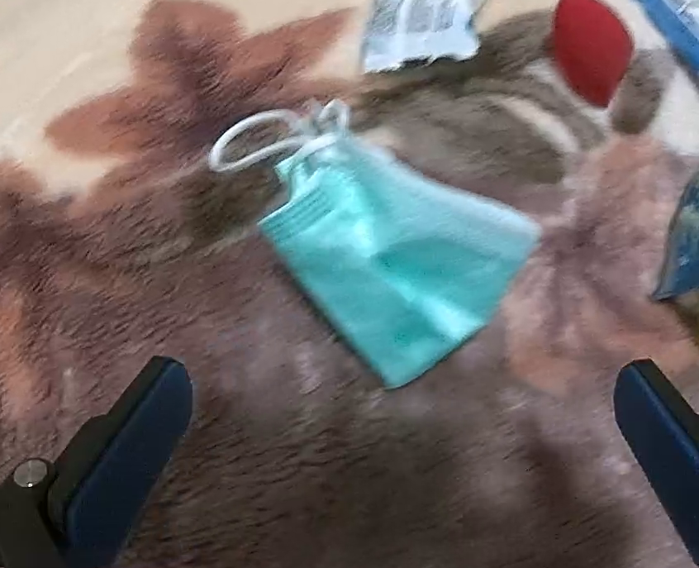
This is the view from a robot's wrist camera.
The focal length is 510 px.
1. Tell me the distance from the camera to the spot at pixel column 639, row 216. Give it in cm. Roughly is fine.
20 centimetres
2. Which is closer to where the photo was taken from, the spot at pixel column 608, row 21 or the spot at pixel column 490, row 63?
the spot at pixel column 608, row 21
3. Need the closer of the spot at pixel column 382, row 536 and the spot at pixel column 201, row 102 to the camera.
the spot at pixel column 382, row 536
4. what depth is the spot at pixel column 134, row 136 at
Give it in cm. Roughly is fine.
21 centimetres
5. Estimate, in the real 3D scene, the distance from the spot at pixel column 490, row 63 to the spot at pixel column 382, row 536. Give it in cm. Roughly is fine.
20 centimetres
